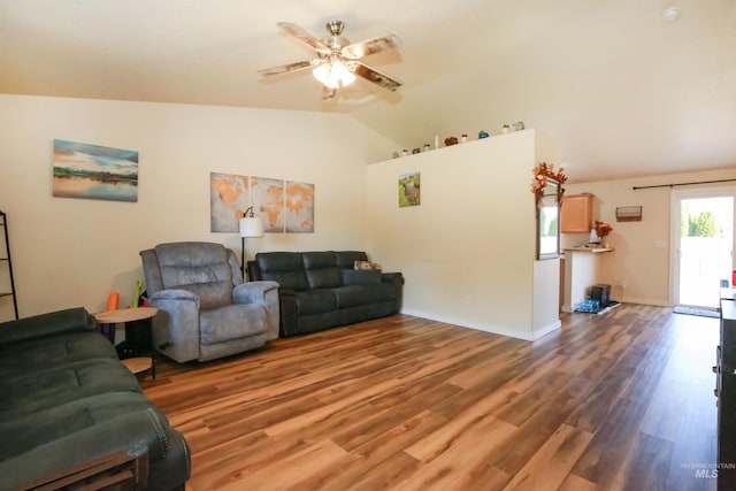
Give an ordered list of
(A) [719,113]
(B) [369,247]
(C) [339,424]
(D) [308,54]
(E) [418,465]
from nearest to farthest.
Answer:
(E) [418,465], (C) [339,424], (D) [308,54], (A) [719,113], (B) [369,247]

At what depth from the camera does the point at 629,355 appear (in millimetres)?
3287

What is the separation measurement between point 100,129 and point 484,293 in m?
4.52

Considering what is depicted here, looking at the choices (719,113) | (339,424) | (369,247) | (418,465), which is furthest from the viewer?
(369,247)

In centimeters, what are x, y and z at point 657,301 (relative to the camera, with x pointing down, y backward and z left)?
(99, -600, -511)

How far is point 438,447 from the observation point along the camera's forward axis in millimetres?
1817

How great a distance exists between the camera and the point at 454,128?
493 cm

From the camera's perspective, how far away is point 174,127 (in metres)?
3.88

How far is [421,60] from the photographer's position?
3416mm

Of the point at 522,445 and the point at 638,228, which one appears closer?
the point at 522,445

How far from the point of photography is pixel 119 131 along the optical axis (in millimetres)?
3514

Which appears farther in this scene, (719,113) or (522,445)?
(719,113)

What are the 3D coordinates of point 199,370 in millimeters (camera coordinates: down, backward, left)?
(1061, -2877, 1425)

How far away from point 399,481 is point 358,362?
4.92ft

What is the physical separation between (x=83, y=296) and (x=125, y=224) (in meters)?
0.80

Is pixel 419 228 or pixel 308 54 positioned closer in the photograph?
pixel 308 54

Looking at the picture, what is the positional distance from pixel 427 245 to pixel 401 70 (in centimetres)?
226

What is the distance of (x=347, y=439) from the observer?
189 centimetres

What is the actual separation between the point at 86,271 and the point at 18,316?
1.96ft

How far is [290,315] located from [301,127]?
9.01ft

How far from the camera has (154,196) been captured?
12.4 ft

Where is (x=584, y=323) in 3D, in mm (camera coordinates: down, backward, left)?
(1047, -4555, -2904)

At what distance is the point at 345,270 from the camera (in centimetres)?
500
